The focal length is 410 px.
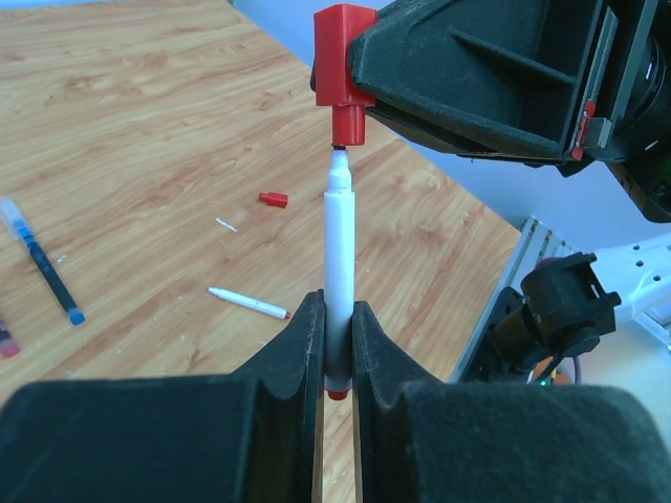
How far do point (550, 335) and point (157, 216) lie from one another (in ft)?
1.353

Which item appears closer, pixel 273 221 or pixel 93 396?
pixel 93 396

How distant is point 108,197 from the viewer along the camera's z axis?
0.412m

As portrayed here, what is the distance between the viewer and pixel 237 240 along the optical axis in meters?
0.444

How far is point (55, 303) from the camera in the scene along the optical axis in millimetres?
334

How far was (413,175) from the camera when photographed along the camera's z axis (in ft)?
2.139

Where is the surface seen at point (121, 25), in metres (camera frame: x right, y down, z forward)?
(-0.320, -0.332, 0.585)

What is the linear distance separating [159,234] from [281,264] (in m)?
0.127

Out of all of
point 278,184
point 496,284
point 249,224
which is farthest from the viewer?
point 496,284

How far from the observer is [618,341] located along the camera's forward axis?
0.610 meters

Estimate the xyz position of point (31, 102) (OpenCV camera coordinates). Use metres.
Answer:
(-0.340, -0.168, 0.444)

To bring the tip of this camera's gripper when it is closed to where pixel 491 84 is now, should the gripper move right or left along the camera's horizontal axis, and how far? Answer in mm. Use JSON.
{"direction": "right", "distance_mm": 46}

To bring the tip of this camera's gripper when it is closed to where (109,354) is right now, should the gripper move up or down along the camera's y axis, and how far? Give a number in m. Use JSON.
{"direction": "down", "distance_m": 0.062}

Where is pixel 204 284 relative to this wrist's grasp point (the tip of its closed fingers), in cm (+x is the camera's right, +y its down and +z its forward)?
(-13.3, 1.0, 24.9)

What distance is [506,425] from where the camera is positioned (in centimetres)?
3.2

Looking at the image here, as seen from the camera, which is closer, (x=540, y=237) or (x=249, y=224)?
(x=249, y=224)

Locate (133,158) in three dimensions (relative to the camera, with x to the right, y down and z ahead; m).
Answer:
(-0.232, -0.108, 0.453)

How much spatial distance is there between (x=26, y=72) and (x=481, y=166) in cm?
65.8

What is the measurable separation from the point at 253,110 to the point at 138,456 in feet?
2.006

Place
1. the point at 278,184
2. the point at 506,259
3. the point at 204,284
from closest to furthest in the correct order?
the point at 204,284, the point at 278,184, the point at 506,259

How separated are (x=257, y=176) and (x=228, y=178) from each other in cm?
3.8

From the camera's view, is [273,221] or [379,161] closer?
[273,221]

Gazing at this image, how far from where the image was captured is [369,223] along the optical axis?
544 mm

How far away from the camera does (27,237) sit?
350mm

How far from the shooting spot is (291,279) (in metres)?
0.442

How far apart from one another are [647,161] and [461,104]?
0.568ft

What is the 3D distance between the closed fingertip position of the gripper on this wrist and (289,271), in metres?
0.302
